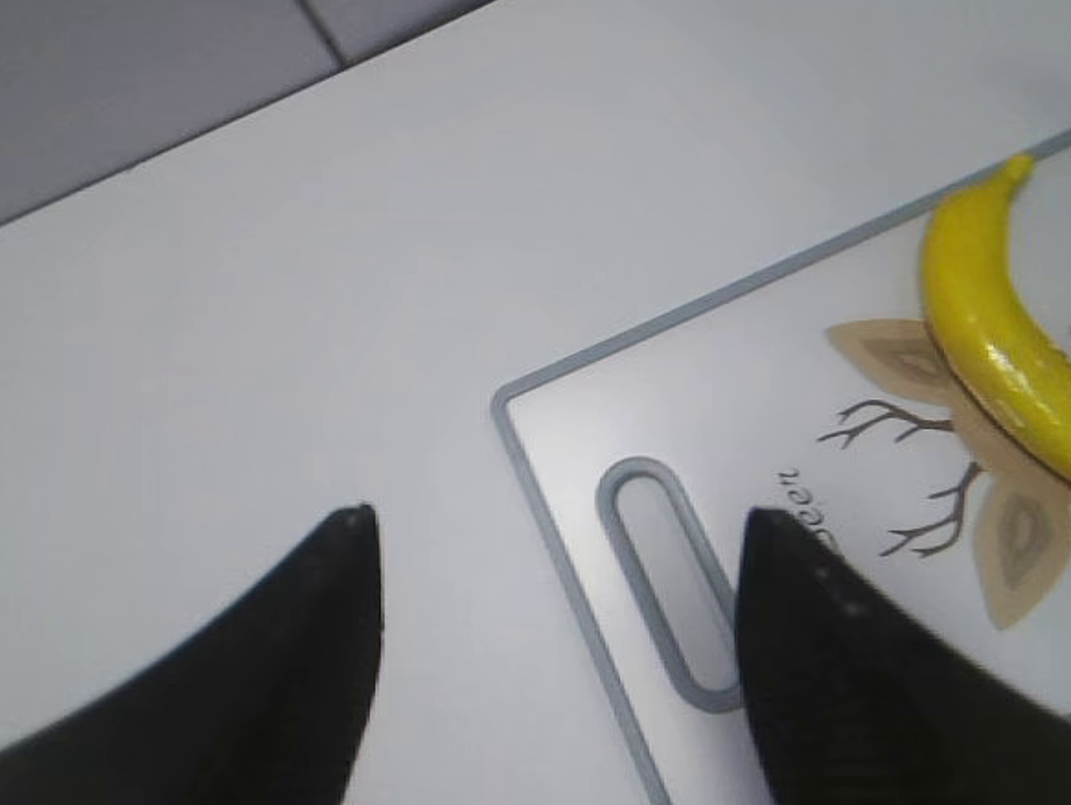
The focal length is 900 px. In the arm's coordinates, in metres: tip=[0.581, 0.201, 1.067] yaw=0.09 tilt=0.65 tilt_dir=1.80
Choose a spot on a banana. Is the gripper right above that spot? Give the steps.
Banana: pixel (1003, 358)
Spot straight below the gripper: (614, 597)
Gap right in the picture ≈ 0.159 m
Gap up in the picture ≈ 0.095 m
Picture right, in the arm's axes = (cos(yaw), sin(yaw)) = (cos(0.09), sin(0.09)) = (0.996, 0.090)
Picture up, in the arm's axes = (-sin(yaw), cos(yaw)) = (-0.090, 0.996)
Move = gap right × picture right + gap up × picture up = 0.159 × (0.996, 0.090) + 0.095 × (-0.090, 0.996) = (0.150, 0.109) m
Target = tip + move = (0.581, 0.201) + (0.150, 0.109) = (0.731, 0.310) m
Length of the move = √(0.150² + 0.109²) = 0.185 m
Lined up (within 0.02 m)? 0.185 ≥ 0.02, so no
